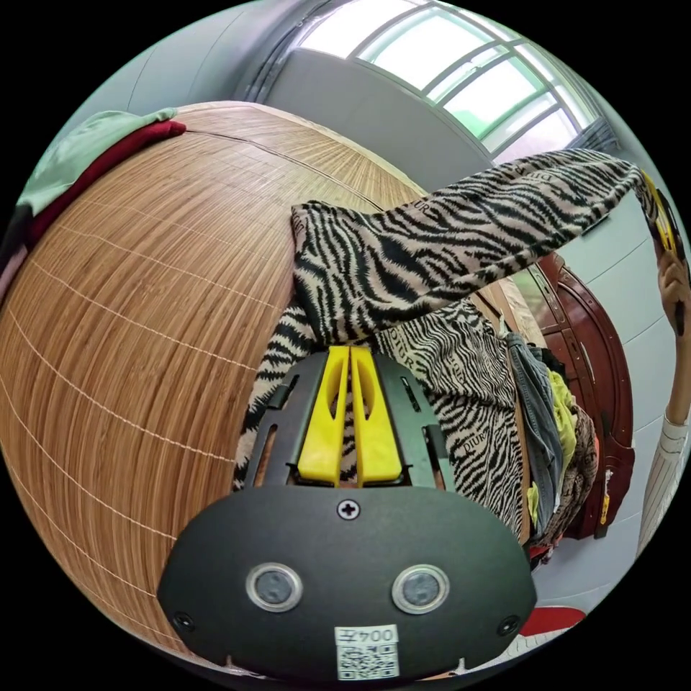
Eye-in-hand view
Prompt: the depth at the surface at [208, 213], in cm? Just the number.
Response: 19.3

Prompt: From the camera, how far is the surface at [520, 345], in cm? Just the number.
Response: 60.5

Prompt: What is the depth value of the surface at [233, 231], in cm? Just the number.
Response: 20.5

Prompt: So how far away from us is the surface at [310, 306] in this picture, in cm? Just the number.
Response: 20.2

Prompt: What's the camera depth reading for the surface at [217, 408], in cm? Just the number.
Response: 13.8

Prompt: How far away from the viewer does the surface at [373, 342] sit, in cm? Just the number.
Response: 24.5

